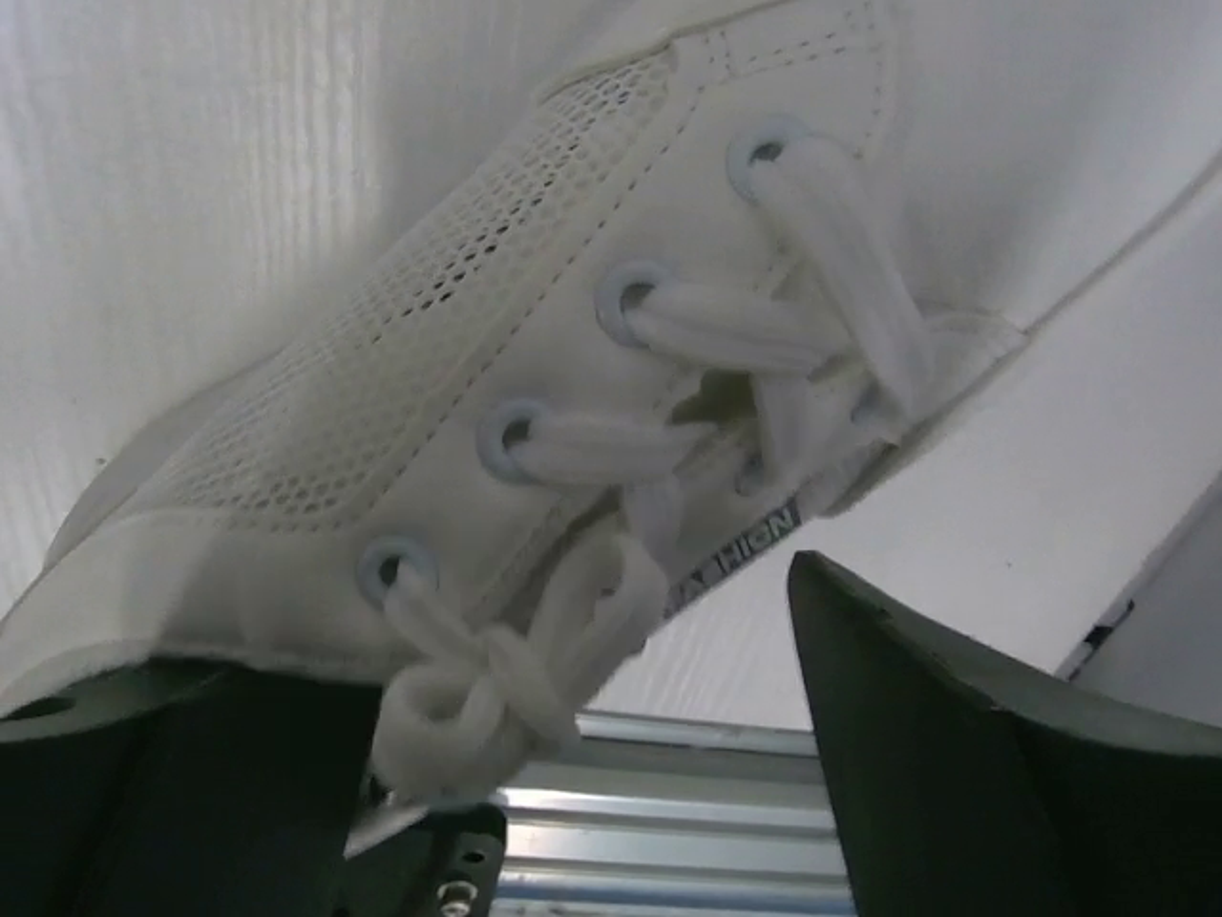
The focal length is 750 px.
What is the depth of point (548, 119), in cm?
8.5
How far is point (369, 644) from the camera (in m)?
0.082
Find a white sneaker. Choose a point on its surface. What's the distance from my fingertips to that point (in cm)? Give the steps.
Where the fingertips would meet: at (592, 566), depth ≈ 14.9 cm
White sneaker: at (642, 352), depth ≈ 8.2 cm
Ahead = object depth − fingertip depth = 8.2 − 14.9 = -6.7 cm
Right of the fingertips ≈ 0.7 cm
Down from the fingertips ≈ -3.2 cm
Total distance = √(ahead² + right² + down²) = √((-6.7)² + 0.7² + (-3.2)²) = 7.5 cm
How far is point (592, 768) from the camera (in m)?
0.244
